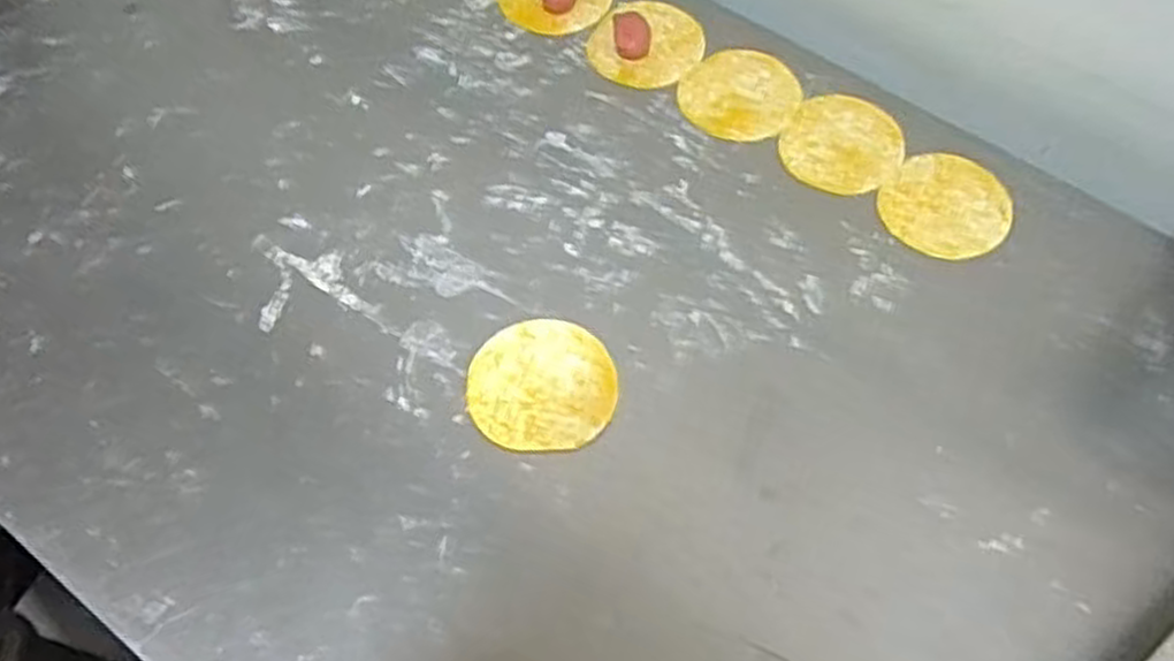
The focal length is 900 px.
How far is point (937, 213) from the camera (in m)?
0.621
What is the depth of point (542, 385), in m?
0.555
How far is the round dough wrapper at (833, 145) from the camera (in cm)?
64.9
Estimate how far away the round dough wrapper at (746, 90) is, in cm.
67.0
